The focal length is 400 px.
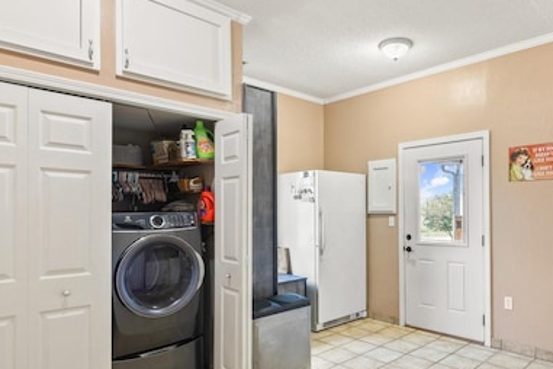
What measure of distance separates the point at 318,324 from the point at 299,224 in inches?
43.4

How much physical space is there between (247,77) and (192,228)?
2326 mm

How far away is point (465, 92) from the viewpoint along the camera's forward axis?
3.80 m

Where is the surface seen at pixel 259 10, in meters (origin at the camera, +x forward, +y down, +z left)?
(3.13, -1.27, 0.10)

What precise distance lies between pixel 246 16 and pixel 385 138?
6.99 ft

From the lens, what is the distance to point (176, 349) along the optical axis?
2.79 metres

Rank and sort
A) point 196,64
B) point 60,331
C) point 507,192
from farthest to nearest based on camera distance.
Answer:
point 507,192, point 196,64, point 60,331

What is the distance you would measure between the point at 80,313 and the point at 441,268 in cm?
319

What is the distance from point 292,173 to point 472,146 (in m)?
1.92

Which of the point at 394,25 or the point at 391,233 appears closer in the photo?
the point at 394,25

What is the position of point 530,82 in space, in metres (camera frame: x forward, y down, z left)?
(3.32, -0.90, -2.25)

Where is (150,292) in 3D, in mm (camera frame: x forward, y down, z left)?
(2812, 753, 844)

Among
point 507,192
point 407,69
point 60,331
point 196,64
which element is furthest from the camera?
point 407,69

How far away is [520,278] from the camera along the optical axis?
3.27 m

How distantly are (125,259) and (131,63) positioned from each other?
119 centimetres

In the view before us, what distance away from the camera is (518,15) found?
2950mm

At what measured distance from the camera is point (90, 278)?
2.38 m

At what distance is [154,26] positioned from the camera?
2.75 meters

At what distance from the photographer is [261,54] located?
396 centimetres

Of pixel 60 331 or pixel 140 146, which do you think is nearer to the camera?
pixel 60 331

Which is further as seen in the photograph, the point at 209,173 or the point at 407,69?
the point at 407,69

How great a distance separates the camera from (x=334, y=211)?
4.33 m

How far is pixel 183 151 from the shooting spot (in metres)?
3.01
